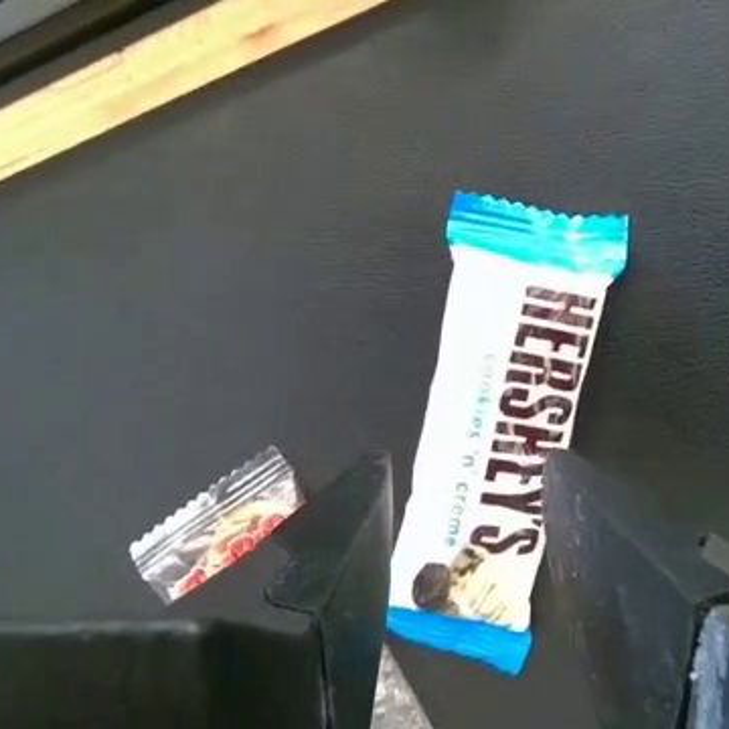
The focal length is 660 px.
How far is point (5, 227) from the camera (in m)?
0.153
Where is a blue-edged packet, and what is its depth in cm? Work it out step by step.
Location: (537, 256)
Endpoints: (469, 656), (542, 208)
Size in pixels = sqrt((542 - 469)^2 + (656 - 208)^2) = 454 px
Actual size: about 9.2 cm
Depth = focal length * actual size / size in pixels = 660 * 9.2 / 454 = 13.4 cm
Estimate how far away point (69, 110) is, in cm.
14.6
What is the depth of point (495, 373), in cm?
12.5
